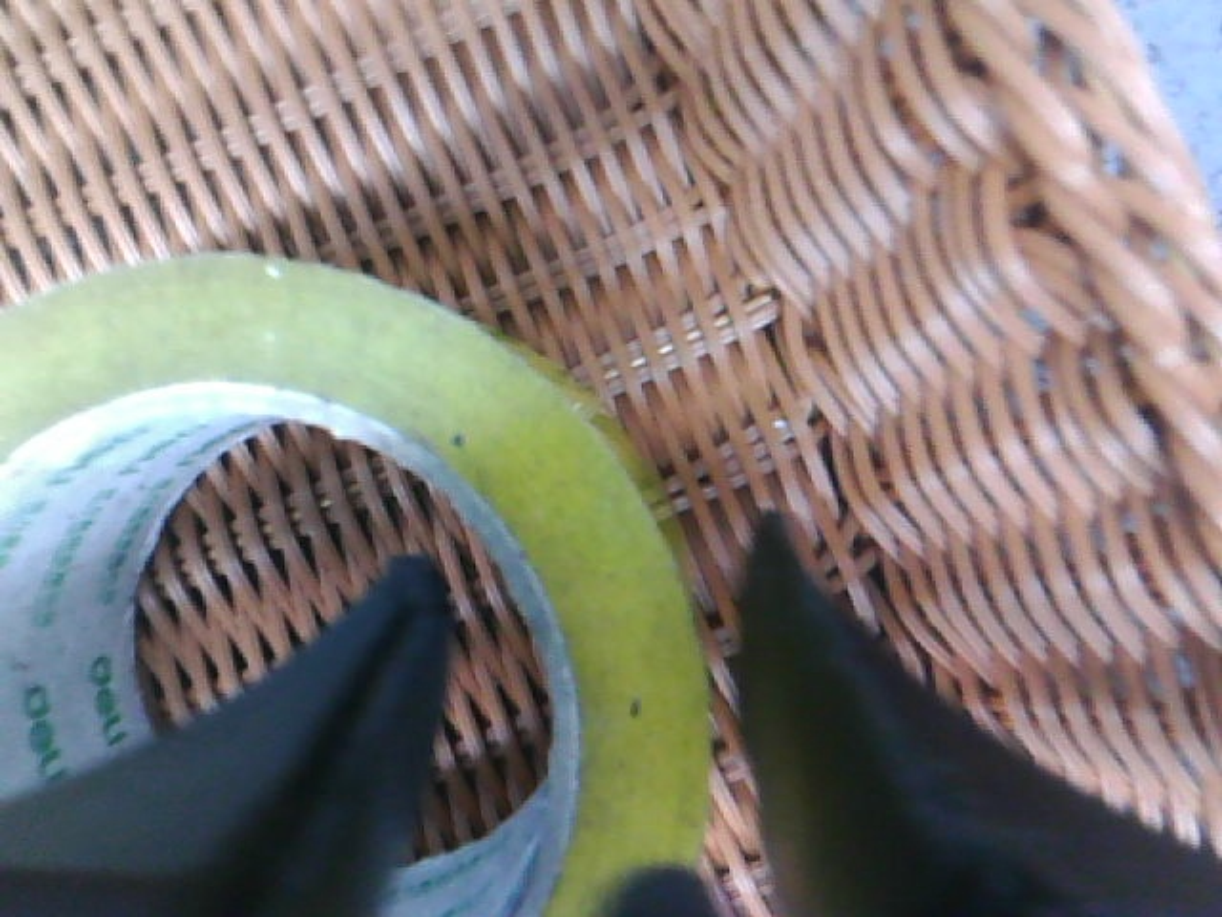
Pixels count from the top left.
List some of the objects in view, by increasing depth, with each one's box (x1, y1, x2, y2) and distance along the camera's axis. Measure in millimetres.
yellow tape roll: [0, 256, 708, 917]; 112 mm
brown wicker basket: [0, 0, 1222, 915]; 124 mm

